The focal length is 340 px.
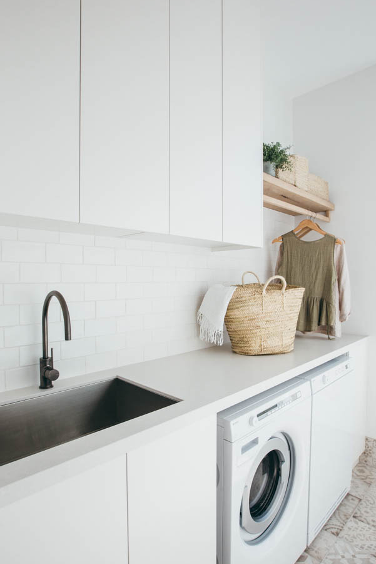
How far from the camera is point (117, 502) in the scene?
84cm

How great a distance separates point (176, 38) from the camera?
1371 mm

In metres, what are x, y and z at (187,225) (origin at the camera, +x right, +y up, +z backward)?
(0.00, 0.23, -1.42)

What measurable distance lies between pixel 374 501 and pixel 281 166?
209 centimetres

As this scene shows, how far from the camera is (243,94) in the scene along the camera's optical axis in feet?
5.59

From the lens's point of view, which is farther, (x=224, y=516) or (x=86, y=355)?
(x=86, y=355)

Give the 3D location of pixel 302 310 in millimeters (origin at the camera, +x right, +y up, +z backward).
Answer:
(790, -196, -2325)

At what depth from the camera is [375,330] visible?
7.62 ft

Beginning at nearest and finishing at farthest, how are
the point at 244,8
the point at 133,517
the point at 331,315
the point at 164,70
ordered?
the point at 133,517 < the point at 164,70 < the point at 244,8 < the point at 331,315

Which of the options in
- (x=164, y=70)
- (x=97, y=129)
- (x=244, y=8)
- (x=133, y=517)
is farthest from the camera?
(x=244, y=8)

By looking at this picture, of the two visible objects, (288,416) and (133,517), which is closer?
(133,517)

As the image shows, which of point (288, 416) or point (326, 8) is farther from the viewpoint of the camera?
point (326, 8)

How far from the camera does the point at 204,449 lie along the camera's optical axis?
1.07 m

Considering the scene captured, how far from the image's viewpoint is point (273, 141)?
2579mm

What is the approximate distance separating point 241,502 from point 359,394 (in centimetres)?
141

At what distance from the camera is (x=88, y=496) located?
790mm

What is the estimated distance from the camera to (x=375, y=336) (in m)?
2.33

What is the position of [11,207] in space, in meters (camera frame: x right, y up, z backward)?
(-0.48, 0.20, -0.94)

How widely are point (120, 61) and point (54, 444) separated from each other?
1360 mm

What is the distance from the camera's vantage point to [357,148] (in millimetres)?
2441

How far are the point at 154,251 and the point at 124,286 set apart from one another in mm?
251

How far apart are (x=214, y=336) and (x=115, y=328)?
0.59m

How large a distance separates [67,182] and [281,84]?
2.23 metres
